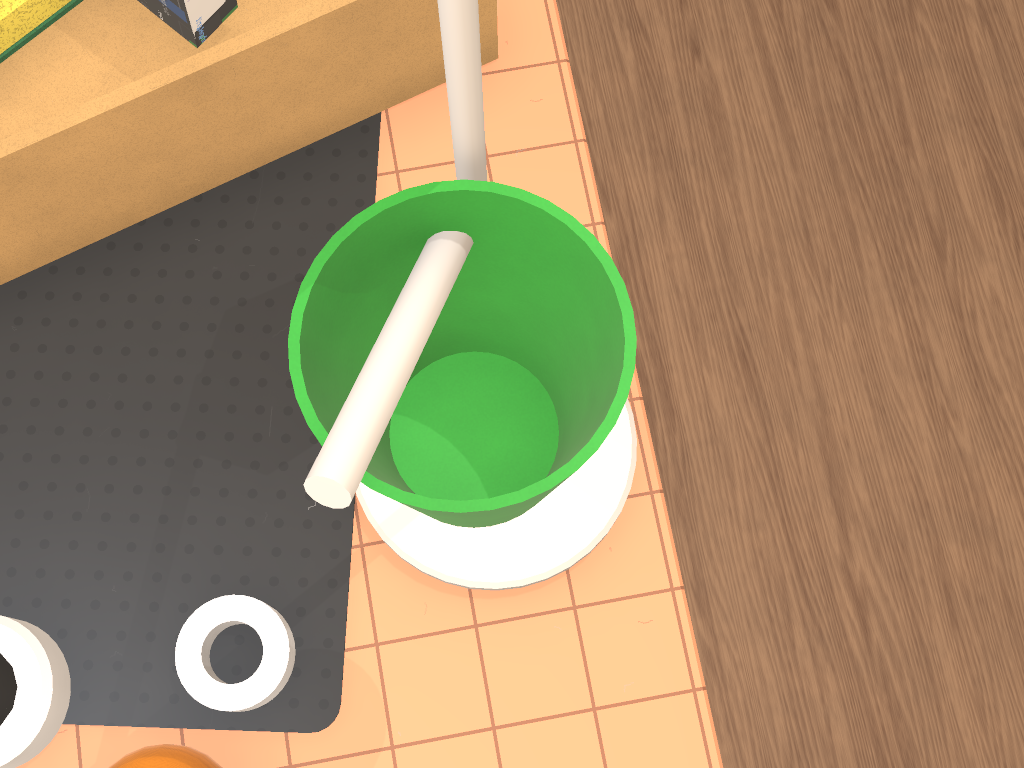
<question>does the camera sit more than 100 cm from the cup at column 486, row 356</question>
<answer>No</answer>
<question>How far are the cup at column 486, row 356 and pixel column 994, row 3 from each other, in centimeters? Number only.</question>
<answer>162.7</answer>
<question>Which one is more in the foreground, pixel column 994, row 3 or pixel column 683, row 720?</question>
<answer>pixel column 683, row 720</answer>
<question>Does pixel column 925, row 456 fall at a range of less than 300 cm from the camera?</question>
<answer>Yes</answer>
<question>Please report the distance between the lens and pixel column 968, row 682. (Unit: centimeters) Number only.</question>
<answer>156.2</answer>
